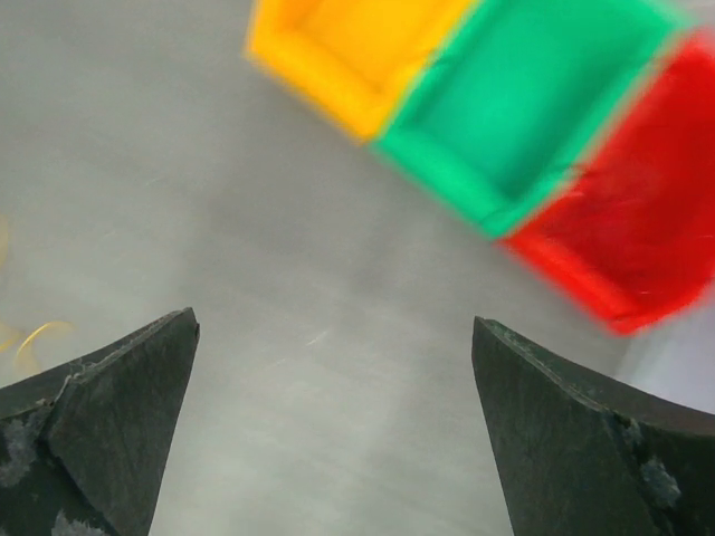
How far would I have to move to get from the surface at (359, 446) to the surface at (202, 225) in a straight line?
0.225 m
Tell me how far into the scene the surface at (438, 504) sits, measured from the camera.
0.401 m
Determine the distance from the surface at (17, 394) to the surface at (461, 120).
0.376 m
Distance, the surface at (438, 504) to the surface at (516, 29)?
0.397 m
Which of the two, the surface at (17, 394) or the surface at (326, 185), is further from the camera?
the surface at (326, 185)
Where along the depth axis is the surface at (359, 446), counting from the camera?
0.400 m
